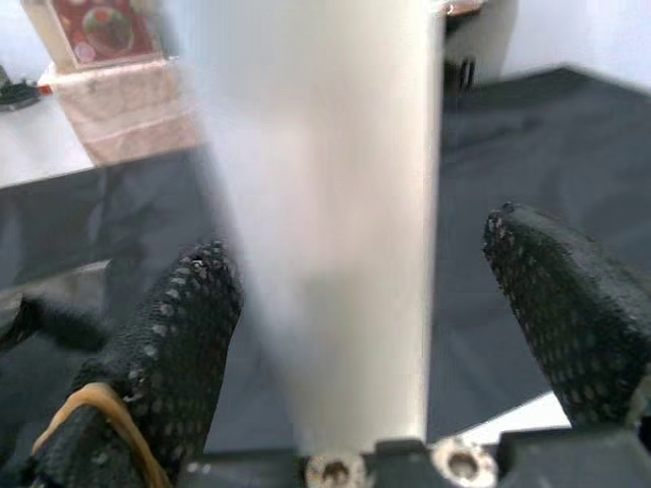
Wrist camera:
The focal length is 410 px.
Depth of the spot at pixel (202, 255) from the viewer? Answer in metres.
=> 0.085 m
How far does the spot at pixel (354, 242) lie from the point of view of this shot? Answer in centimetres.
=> 7.3 cm
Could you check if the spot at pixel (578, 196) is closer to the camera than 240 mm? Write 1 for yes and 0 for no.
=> 0
